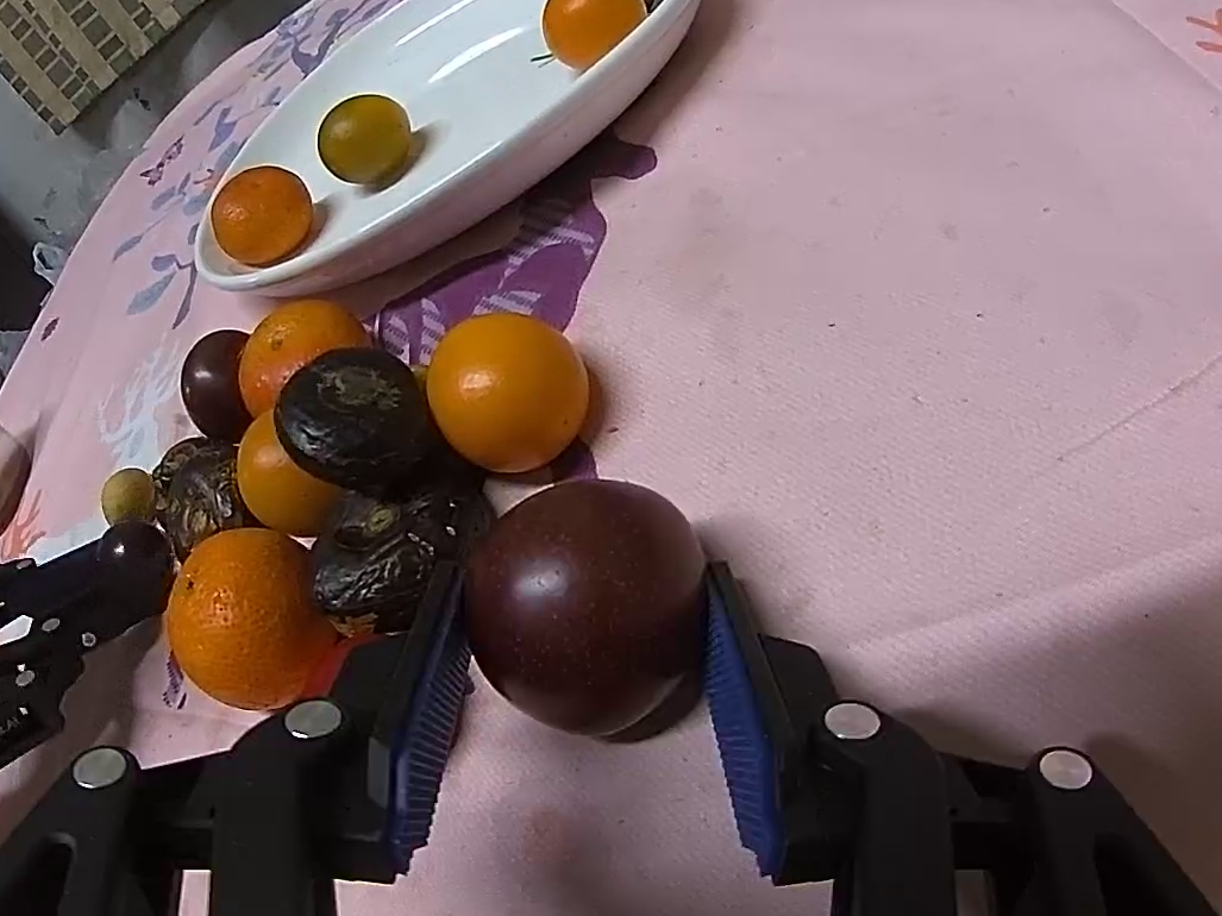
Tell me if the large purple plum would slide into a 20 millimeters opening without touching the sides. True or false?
false
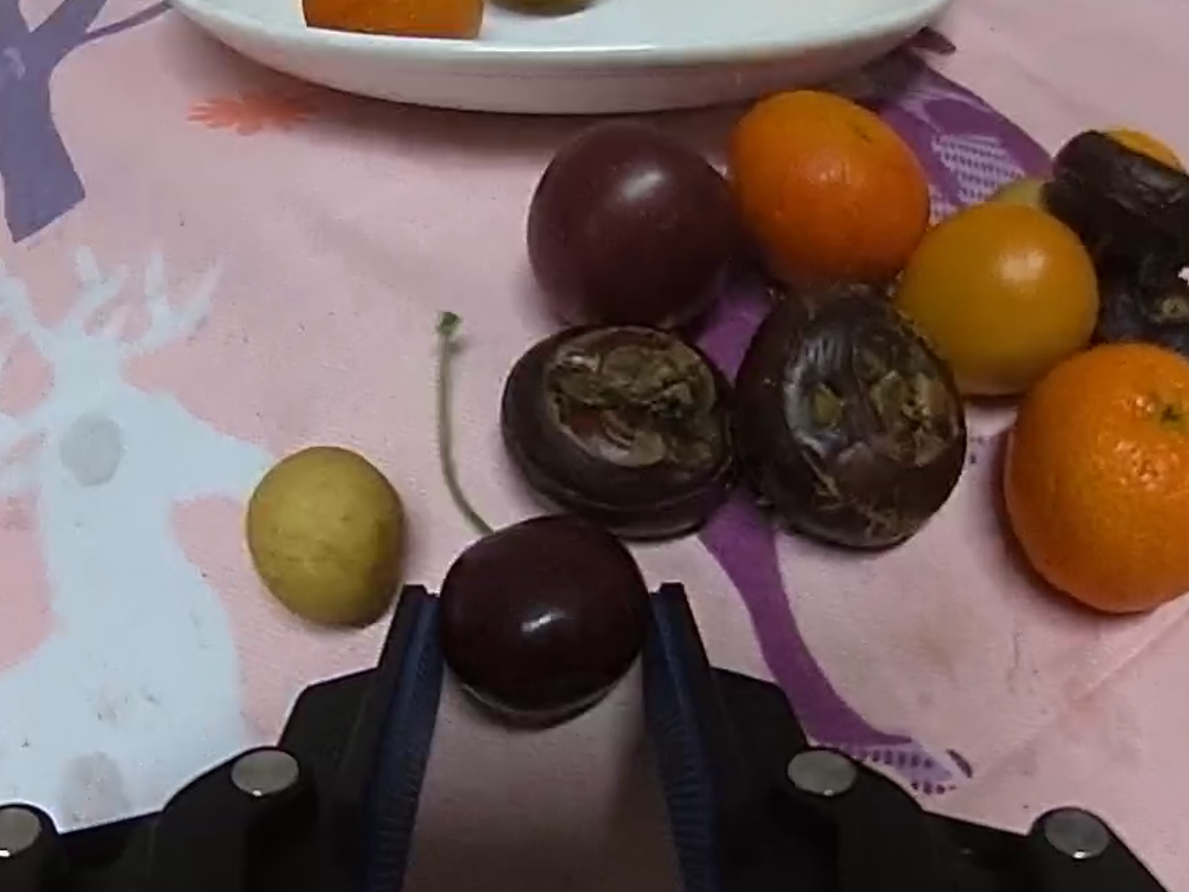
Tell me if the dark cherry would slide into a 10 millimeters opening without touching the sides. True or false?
false
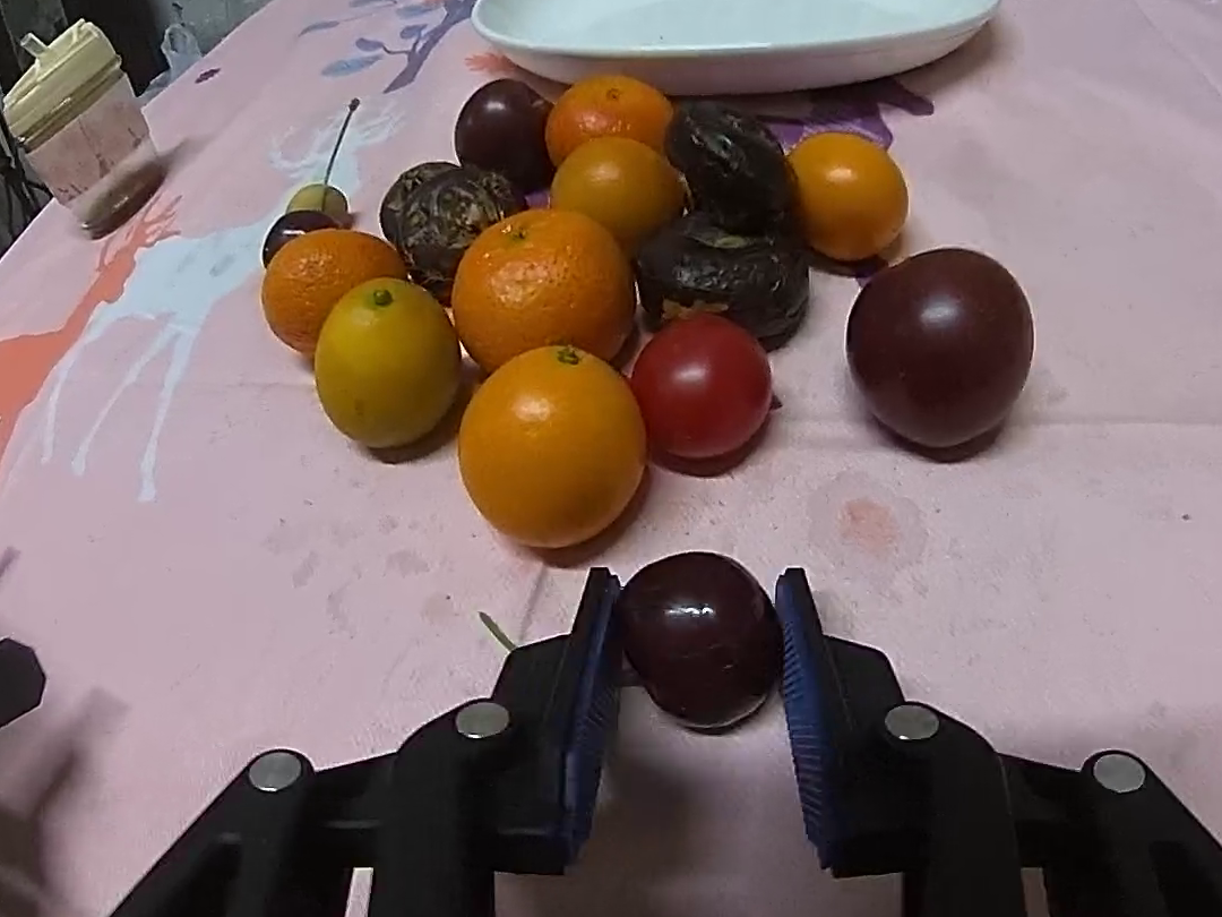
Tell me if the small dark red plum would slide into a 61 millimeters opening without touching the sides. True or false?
true
